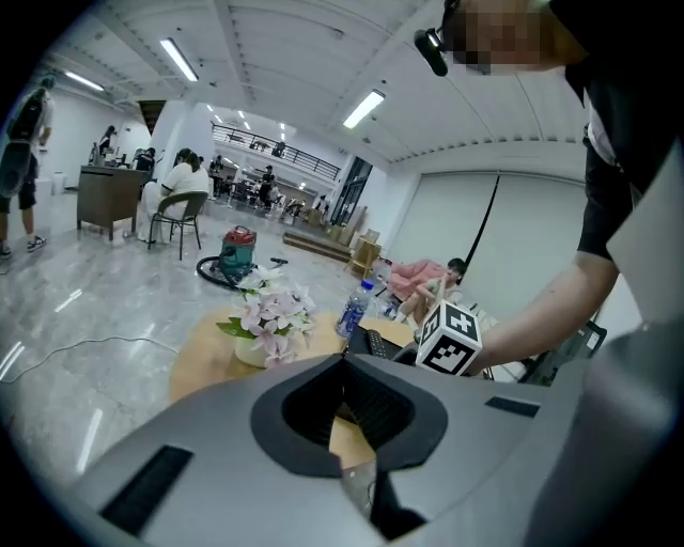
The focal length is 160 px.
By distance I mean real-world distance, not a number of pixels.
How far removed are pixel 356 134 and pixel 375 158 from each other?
33.38 inches

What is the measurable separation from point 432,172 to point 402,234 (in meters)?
1.454

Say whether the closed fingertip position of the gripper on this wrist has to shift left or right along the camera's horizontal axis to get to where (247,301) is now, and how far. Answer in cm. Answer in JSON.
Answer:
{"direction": "left", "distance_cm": 18.2}

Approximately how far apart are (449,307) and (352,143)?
14.259ft

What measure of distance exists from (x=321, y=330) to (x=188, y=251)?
1.886 metres

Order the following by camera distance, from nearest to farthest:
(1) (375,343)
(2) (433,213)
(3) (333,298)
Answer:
1. (1) (375,343)
2. (3) (333,298)
3. (2) (433,213)

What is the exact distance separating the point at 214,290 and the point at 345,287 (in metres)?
1.626

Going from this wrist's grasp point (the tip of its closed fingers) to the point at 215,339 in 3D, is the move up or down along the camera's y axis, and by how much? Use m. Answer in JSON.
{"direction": "down", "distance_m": 0.101}

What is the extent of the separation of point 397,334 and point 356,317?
0.297 m

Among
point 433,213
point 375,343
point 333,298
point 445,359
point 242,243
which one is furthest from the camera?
point 433,213

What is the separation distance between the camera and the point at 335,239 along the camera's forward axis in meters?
5.067

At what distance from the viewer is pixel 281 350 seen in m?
0.268

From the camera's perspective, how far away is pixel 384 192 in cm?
384.6

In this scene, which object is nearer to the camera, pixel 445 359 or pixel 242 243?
pixel 445 359

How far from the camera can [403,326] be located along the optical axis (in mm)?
790

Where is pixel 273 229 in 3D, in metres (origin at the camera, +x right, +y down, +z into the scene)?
(-1.567, -1.116, 3.603)

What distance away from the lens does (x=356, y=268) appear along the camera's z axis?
3.371 meters

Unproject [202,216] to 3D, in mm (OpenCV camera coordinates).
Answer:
(-2997, -1315, 2812)

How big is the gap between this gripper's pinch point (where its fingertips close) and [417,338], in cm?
18.9

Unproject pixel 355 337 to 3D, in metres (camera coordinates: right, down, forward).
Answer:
(0.046, 0.176, 0.449)

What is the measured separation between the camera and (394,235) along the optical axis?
3.440 meters

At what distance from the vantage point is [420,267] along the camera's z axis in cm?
238.8

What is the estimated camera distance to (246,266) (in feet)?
4.836

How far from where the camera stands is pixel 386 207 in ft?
11.987

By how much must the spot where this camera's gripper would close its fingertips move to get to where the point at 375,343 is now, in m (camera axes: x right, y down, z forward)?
(0.093, 0.135, 0.316)

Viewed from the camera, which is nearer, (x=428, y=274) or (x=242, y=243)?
(x=242, y=243)

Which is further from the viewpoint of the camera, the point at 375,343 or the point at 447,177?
the point at 447,177
